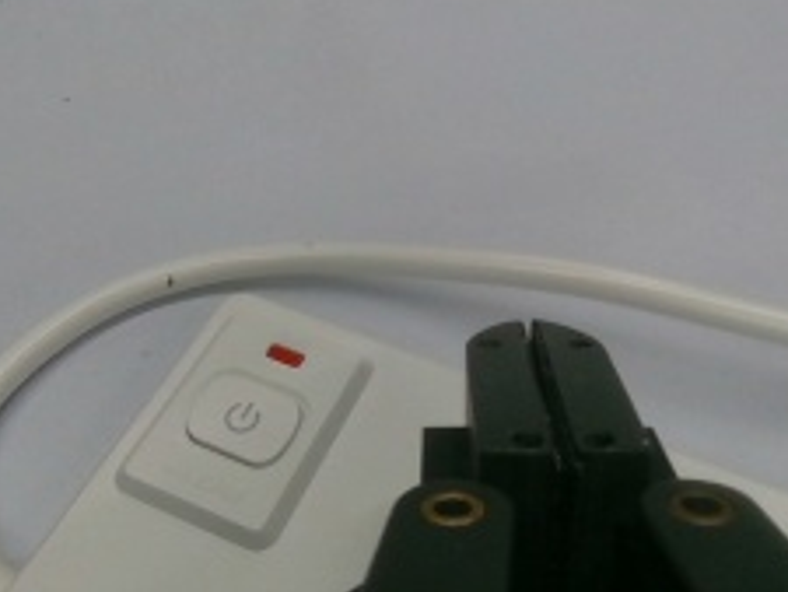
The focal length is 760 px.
### Does the left half of the photo contain less or more of the power button at (243, 422) than the right half? Answer in JSON.
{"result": "more"}

### Would shoving the power button at (243, 422) rightward bring it closer to the middle of the picture? Answer in JSON.
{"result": "yes"}

